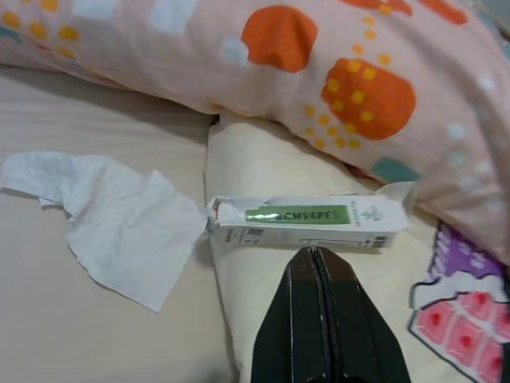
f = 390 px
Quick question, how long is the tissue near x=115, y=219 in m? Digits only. 0.168
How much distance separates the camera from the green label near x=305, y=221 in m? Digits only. 0.273
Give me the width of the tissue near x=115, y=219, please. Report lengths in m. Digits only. 0.083
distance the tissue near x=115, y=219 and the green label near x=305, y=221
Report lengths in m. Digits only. 0.148
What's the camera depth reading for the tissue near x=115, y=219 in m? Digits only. 0.296
